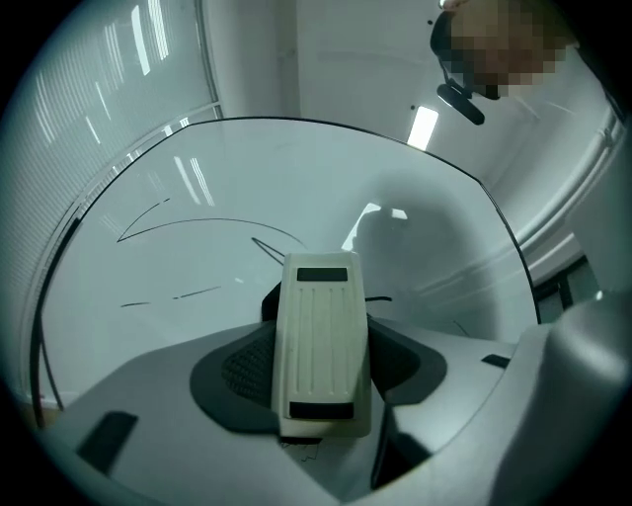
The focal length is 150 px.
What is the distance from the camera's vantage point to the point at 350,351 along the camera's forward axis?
0.07 metres

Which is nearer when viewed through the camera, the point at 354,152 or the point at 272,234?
the point at 272,234

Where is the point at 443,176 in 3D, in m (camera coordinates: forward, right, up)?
(0.285, 0.317, 0.185)

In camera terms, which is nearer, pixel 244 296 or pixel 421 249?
pixel 244 296

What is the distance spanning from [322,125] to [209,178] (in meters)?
0.36

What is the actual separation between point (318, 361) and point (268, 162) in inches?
11.00

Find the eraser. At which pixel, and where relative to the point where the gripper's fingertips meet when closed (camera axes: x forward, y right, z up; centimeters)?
(321, 347), offset (-3.9, -0.6, 0.2)

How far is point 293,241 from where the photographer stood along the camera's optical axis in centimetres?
15.2

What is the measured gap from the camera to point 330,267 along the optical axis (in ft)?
0.32

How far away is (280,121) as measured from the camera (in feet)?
1.23

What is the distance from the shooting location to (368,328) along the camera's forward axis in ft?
0.25

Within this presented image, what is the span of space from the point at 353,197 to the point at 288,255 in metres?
0.14

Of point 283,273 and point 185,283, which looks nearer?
point 283,273

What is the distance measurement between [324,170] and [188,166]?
282 mm

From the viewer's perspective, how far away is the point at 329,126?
36.8cm

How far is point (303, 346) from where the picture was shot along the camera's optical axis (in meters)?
0.07

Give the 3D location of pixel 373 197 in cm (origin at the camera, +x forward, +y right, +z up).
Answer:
(20.1, 8.1, 7.6)

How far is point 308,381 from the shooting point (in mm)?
62
